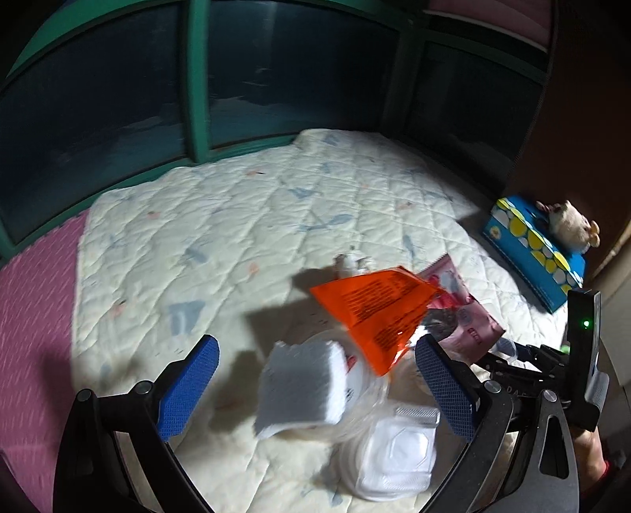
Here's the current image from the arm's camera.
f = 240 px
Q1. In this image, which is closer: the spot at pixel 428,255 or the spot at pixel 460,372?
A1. The spot at pixel 460,372

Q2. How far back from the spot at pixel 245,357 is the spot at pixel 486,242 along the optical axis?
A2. 16.0 cm

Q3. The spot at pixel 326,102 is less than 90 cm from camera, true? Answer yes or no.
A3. Yes

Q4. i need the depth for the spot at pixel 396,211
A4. 40.2 cm

